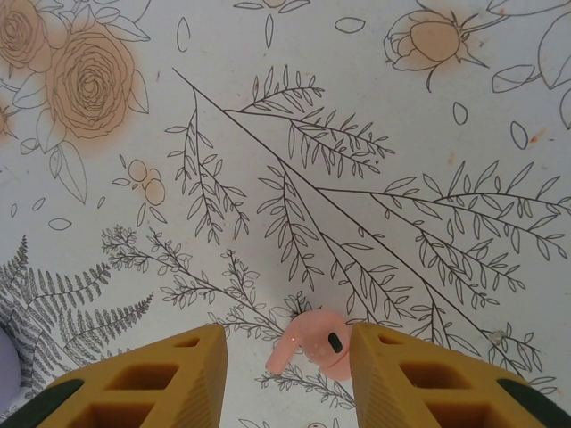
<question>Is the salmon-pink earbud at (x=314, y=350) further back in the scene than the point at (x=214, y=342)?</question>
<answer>yes</answer>
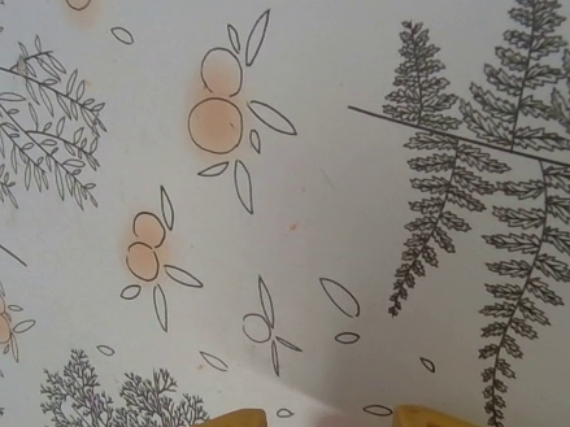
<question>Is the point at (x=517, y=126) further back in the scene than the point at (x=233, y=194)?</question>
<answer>no</answer>
